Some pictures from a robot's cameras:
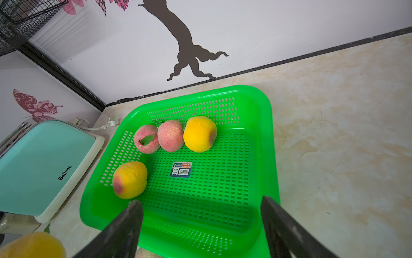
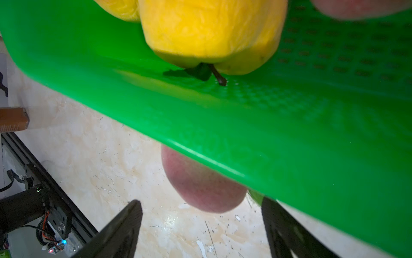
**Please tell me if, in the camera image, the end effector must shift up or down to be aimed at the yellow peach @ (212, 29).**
As shown by the wrist cam, the gripper reaches the yellow peach @ (212, 29) in aim by moving up.

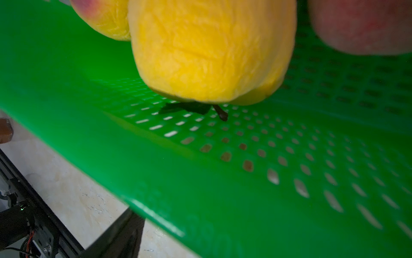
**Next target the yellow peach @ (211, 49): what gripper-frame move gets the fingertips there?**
The gripper-frame move from the fingertips to the yellow peach @ (211, 49) is 0.3 cm to the right, 8.7 cm up and 1.1 cm back.

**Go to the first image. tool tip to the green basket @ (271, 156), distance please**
The green basket @ (271, 156) is located 13.5 cm from the end effector's fingertips.

